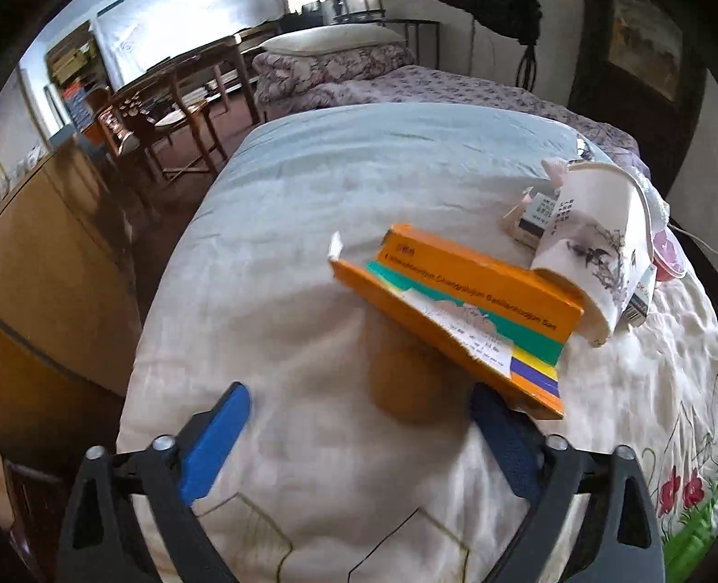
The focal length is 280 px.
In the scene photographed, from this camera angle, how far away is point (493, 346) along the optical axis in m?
0.09

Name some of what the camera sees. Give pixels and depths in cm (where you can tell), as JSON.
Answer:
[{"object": "orange carton", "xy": [457, 315], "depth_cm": 10.5}, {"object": "wooden cabinet", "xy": [54, 251]}, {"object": "paper cup", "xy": [594, 269], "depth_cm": 9.0}]

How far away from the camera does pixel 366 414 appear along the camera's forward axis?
106 mm

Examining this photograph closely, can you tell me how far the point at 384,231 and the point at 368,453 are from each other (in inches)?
4.72

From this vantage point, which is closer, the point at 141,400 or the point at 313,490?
the point at 313,490

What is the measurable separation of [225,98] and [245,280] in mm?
2838

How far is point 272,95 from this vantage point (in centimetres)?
106.7

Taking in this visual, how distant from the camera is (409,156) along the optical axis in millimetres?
213

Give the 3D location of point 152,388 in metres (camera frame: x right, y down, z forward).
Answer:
(-0.117, 0.053, 0.120)

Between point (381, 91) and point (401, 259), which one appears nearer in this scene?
point (401, 259)

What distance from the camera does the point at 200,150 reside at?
996 mm

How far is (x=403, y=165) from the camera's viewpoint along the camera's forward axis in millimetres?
205

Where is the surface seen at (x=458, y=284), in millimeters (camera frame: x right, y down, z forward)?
(43, -3, 116)

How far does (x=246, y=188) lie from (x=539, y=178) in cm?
25.0

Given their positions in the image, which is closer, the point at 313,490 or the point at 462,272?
the point at 313,490

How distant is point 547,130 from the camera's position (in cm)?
24.6

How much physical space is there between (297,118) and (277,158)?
0.10 meters

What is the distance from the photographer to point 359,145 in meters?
0.23
